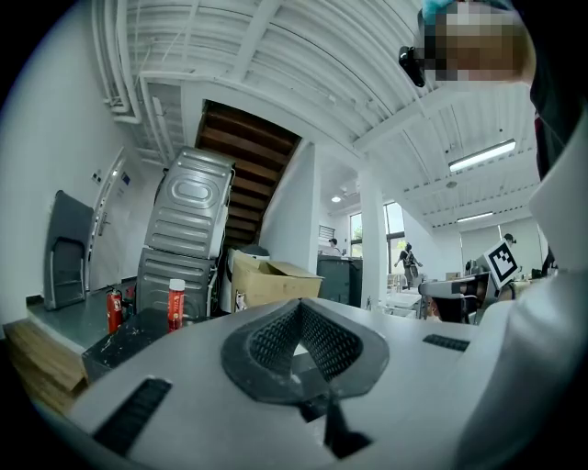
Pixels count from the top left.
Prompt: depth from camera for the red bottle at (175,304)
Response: 0.4 meters

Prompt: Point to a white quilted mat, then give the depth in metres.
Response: not found

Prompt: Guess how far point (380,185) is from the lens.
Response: 1.9 meters

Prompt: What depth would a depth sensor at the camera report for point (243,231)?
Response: 2.7 meters

